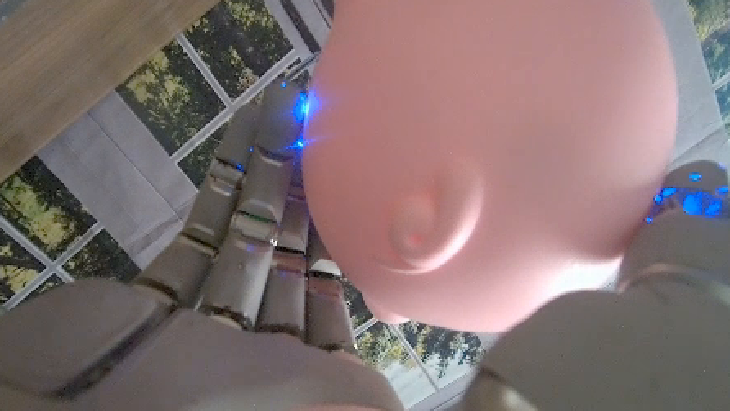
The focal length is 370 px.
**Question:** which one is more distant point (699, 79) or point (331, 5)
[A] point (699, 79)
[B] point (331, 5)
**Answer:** A

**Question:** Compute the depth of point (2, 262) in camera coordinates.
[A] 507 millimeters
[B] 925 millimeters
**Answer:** A

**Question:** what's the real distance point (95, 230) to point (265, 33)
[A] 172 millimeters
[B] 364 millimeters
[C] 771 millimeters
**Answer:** B

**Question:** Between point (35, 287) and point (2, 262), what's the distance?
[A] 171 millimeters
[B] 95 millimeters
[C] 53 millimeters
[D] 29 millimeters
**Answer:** C

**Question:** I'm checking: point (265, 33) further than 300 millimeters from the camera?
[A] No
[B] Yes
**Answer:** B

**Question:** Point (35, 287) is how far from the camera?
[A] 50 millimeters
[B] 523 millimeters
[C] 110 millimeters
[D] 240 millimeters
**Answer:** B

